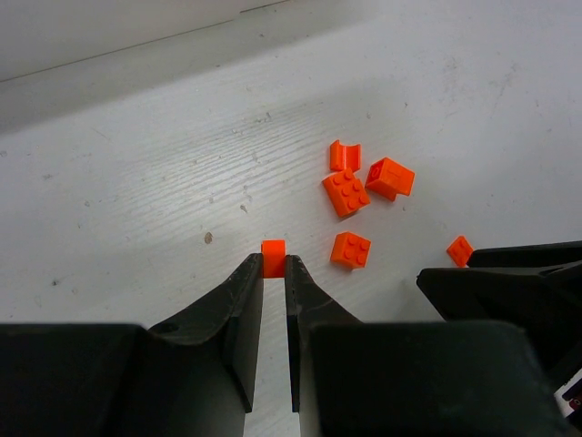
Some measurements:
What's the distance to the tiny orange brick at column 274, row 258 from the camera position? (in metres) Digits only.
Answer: 0.154
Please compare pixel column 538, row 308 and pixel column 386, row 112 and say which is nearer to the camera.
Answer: pixel column 538, row 308
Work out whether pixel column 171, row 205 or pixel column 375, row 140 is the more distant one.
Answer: pixel column 375, row 140
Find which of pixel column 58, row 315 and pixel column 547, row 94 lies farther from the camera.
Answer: pixel column 547, row 94
